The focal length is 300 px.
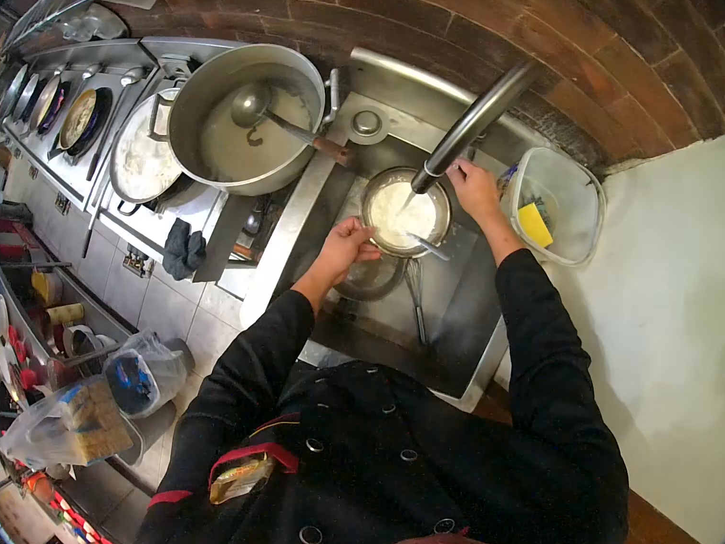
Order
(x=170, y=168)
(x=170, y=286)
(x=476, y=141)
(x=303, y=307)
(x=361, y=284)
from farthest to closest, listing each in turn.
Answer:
(x=170, y=286)
(x=361, y=284)
(x=170, y=168)
(x=476, y=141)
(x=303, y=307)

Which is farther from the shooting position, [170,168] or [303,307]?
[170,168]

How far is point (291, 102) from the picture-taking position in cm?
64.7

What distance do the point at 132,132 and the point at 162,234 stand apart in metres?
0.35

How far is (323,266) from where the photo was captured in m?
0.48

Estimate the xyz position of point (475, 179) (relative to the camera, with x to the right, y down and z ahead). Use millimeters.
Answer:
(198, -162, 471)

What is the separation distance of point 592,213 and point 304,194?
64.1cm

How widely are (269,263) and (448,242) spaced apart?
0.70 m

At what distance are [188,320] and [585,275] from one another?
1769 mm

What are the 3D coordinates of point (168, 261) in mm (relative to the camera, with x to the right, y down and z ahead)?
(-529, -29, 678)

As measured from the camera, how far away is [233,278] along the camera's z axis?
5.068ft

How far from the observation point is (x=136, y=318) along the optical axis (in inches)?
56.05

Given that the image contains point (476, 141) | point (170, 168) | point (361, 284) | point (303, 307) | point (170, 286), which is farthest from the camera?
point (170, 286)

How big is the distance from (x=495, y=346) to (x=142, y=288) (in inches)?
72.78

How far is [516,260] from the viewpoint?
41.2cm

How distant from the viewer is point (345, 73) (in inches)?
23.73

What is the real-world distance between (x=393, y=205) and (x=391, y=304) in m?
0.49

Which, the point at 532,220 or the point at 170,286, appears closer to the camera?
the point at 532,220

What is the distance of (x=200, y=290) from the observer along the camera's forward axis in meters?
1.49

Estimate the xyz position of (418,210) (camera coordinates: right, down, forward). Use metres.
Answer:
(0.115, -0.127, 0.591)

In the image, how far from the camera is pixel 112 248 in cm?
138.1

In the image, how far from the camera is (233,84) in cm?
58.1
